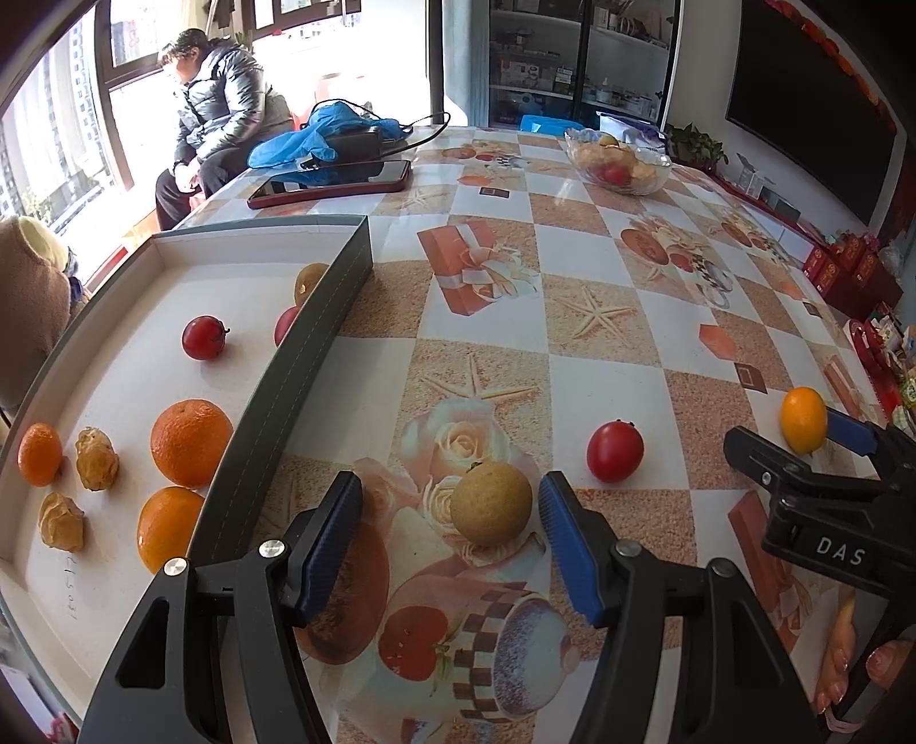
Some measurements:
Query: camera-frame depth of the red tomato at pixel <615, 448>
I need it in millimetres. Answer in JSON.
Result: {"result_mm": 114}
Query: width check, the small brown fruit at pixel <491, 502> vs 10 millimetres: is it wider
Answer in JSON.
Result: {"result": true}
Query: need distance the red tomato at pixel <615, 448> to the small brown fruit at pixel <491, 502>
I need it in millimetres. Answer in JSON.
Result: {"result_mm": 50}
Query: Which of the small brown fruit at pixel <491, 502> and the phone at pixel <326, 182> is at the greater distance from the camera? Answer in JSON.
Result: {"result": "phone"}
